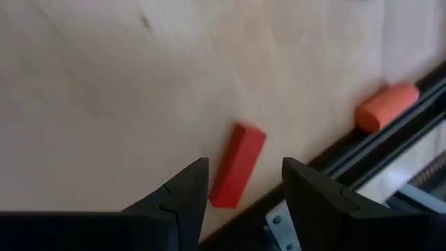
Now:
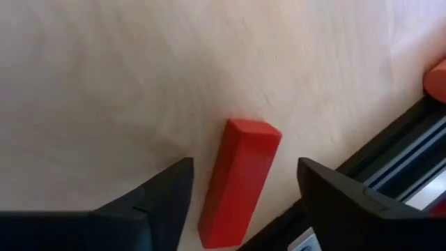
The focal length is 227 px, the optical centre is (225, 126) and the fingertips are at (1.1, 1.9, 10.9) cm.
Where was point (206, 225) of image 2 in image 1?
[215, 191]
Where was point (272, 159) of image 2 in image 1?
[260, 151]
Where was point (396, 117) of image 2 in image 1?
[339, 139]
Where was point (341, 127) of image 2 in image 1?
[304, 141]
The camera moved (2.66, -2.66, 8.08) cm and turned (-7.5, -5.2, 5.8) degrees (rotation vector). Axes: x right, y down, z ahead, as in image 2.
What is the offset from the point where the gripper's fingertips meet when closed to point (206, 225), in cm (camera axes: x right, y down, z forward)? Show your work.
Same point in image 1: (215, 191)
Lens distortion: small
With the camera's turn undone = (215, 191) rotated by (7.5, 5.2, -5.8) degrees = (241, 160)
Parallax in y = 160 - 225 = -65 px
Pixels from centre = 160 - 126 = 34 px
Depth = (focal length * move down - pixels from centre * move ahead) / parallax = (227 * (-2.66) - 34 * 8.08) / (-65) = (-603.82 - 274.72) / (-65) = -878.54 / (-65) = 13.5 cm
Right of the camera = (x - centre x) * depth / focal length = (206 - 225) * 13.5 / 227 = -1.1 cm
Down from the camera = (y - centre y) * depth / focal length = (225 - 126) * 13.5 / 227 = 5.9 cm
From the fingertips = (right, down, depth) - fingertips = (-1.1, 5.9, 13.5) - (1.1, 1.9, 10.9) = (-2.2, 4.0, 2.6) cm
Between the fingers? no
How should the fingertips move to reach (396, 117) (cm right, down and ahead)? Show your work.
Same point in image 1: (339, 139)
Lens distortion: small
With the camera's turn undone = (339, 139) rotated by (7.5, 5.2, -5.8) degrees = (366, 96)
Parallax in x = 366 - 396 = -30 px
Pixels from centre = 366 - 225 = 141 px
Depth = (focal length * move right - pixels from centre * move ahead) / parallax = (227 * 2.66 - 141 * 8.08) / (-30) = (603.82 - 1139.28) / (-30) = -535.46 / (-30) = 17.8 cm
Right of the camera = (x - centre x) * depth / focal length = (396 - 225) * 17.8 / 227 = 13.4 cm
Down from the camera = (y - centre y) * depth / focal length = (117 - 126) * 17.8 / 227 = -0.7 cm
From the fingertips = (right, down, depth) - fingertips = (13.4, -0.7, 17.8) - (1.1, 1.9, 10.9) = (12.3, -2.6, 6.9) cm
Between the fingers? no
